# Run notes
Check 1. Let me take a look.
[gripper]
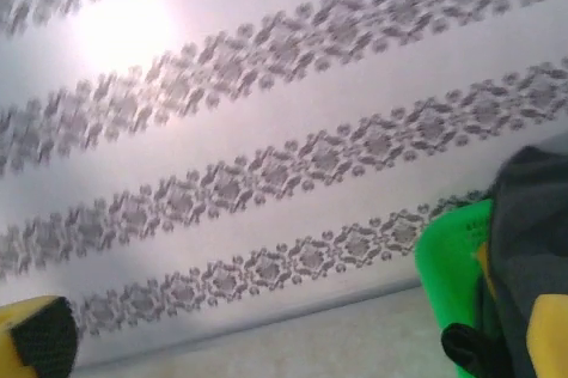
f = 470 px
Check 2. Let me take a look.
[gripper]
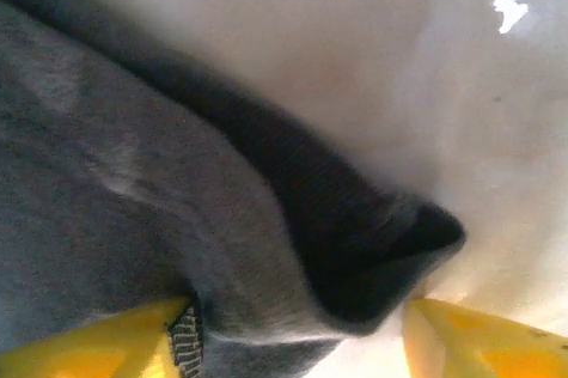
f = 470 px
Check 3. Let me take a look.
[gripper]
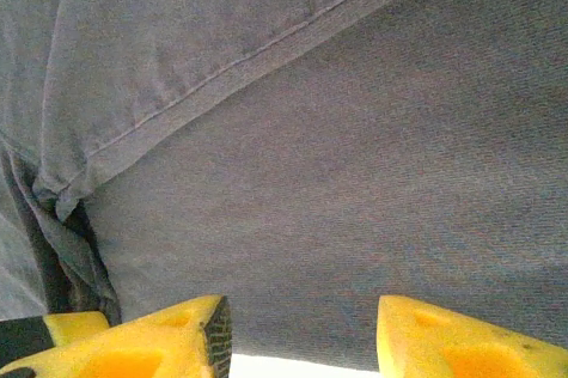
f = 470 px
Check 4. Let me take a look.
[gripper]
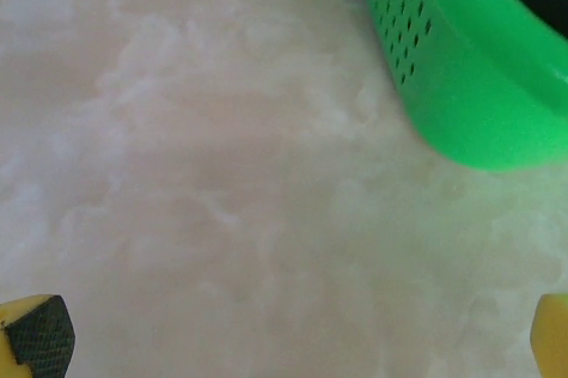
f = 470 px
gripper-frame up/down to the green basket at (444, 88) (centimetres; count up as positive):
+2.1
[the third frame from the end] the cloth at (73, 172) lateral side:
left
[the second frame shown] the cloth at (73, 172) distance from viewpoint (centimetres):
7.7
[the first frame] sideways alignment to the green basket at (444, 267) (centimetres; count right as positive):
+15.2
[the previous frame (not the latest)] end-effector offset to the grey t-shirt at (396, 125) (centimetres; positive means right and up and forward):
[+2.9, +1.3, +6.5]
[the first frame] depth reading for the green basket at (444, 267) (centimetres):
49.3
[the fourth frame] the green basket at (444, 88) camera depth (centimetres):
15.5
